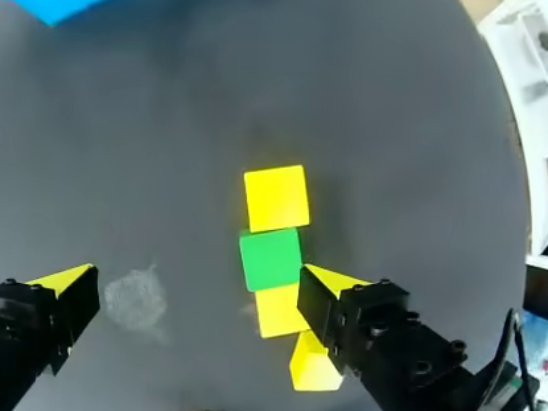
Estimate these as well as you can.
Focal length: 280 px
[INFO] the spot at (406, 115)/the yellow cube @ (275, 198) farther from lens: the spot at (406, 115)
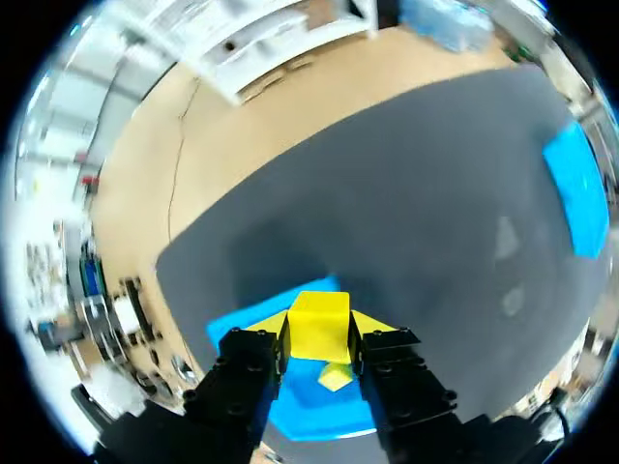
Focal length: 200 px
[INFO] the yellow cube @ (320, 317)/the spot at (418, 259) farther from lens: the spot at (418, 259)
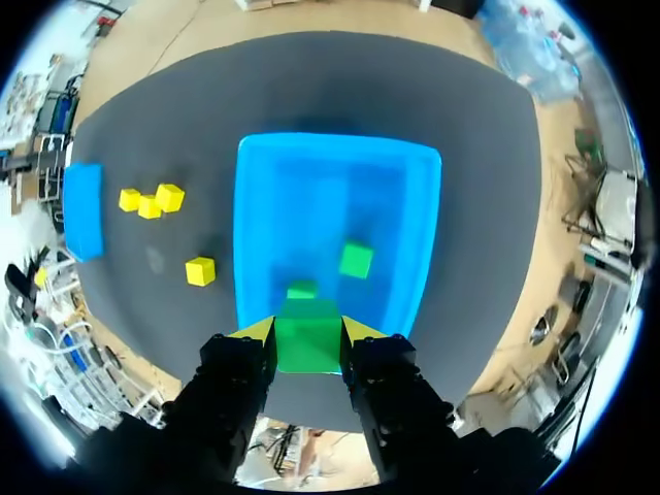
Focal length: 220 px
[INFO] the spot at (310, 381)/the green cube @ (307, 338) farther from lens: the spot at (310, 381)
